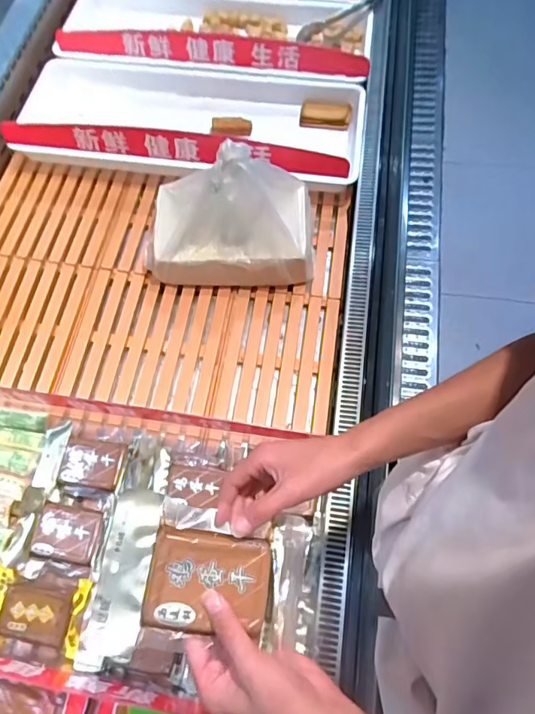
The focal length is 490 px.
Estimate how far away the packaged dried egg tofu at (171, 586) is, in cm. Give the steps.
Opposite edges: (86, 611), (316, 609)
True size ≈ 19.6 cm
Apparent size = sqrt((316 - 86)^2 + (611 - 609)^2) = 230 px
Depth = focal length * true size / apparent size = 490 * 19.6 / 230 = 41.8 cm
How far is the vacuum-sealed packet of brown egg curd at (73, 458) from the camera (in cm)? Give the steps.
Opposite edges: (39, 458), (124, 458)
True size ≈ 13.9 cm
Apparent size = 124 - 39 = 85 px
Depth = focal length * true size / apparent size = 490 * 13.9 / 85 = 80.1 cm
